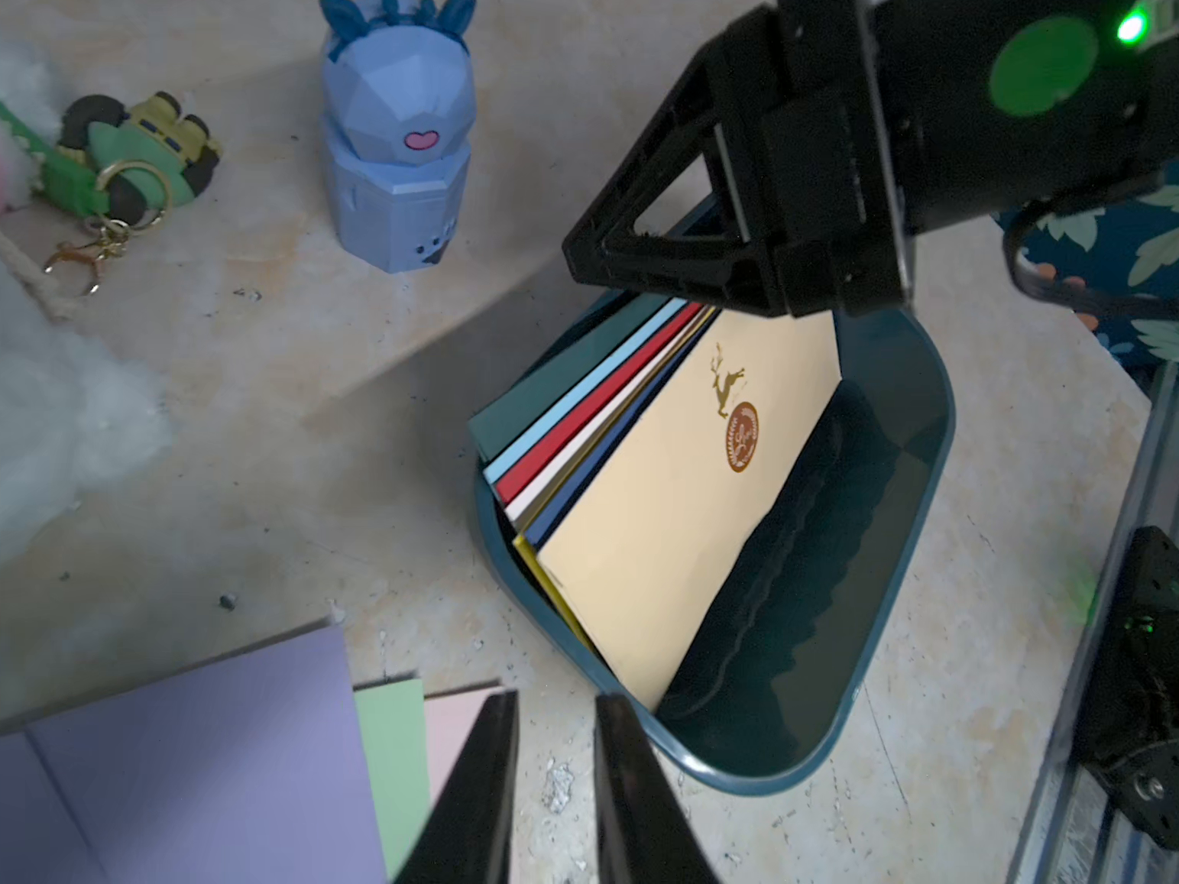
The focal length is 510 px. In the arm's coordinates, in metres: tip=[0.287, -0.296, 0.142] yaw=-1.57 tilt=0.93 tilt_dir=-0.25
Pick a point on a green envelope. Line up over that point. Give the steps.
Green envelope: pixel (391, 707)
Where the gripper would land: (564, 716)
Offset right in the image ≈ -0.028 m
Offset up in the image ≈ -0.004 m
Image right, in the arm's axes = (cos(yaw), sin(yaw)) = (cos(-1.57), sin(-1.57)) = (0.001, -1.000)
Image up, in the arm's axes = (-sin(yaw), cos(yaw)) = (1.000, 0.001)
Move = offset right * image right + offset up * image up = -0.028 * (0.001, -1.000) + (-0.004) * (1.000, 0.001) = (-0.004, 0.028) m
Target = tip + move = (0.287, -0.296) + (-0.004, 0.028) = (0.283, -0.268) m
Length of the move = sqrt((-0.004)^2 + 0.028^2) = 0.028 m
Lined up before the move (within 0.02 m)? 0.028 >= 0.02, so no
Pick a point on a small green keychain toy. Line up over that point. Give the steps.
Small green keychain toy: pixel (131, 163)
Where the gripper would land: (564, 716)
Offset right in the image ≈ -0.152 m
Offset up in the image ≈ 0.182 m
Image right, in the arm's axes = (cos(yaw), sin(yaw)) = (cos(-1.57), sin(-1.57)) = (0.001, -1.000)
Image up, in the arm's axes = (-sin(yaw), cos(yaw)) = (1.000, 0.001)
Move = offset right * image right + offset up * image up = -0.152 * (0.001, -1.000) + 0.182 * (1.000, 0.001) = (0.182, 0.152) m
Target = tip + move = (0.287, -0.296) + (0.182, 0.152) = (0.469, -0.144) m
Length of the move = sqrt(0.182^2 + 0.152^2) = 0.237 m
Lined up before the move (within 0.02 m)? 0.237 >= 0.02, so no
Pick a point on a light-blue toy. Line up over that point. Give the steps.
Light-blue toy: pixel (396, 57)
Where the gripper would land: (564, 716)
Offset right in the image ≈ -0.052 m
Offset up in the image ≈ 0.191 m
Image right, in the arm's axes = (cos(yaw), sin(yaw)) = (cos(-1.57), sin(-1.57)) = (0.001, -1.000)
Image up, in the arm's axes = (-sin(yaw), cos(yaw)) = (1.000, 0.001)
Move = offset right * image right + offset up * image up = -0.052 * (0.001, -1.000) + 0.191 * (1.000, 0.001) = (0.191, 0.052) m
Target = tip + move = (0.287, -0.296) + (0.191, 0.052) = (0.478, -0.244) m
Length of the move = sqrt(0.191^2 + 0.052^2) = 0.198 m
Lined up before the move (within 0.02 m)? 0.198 >= 0.02, so no
